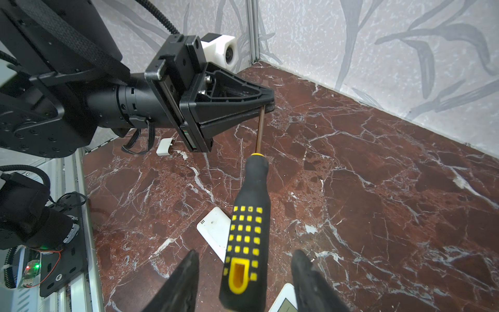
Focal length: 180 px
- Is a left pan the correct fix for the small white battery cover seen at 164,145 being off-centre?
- yes
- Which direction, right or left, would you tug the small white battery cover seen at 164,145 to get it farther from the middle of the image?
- left
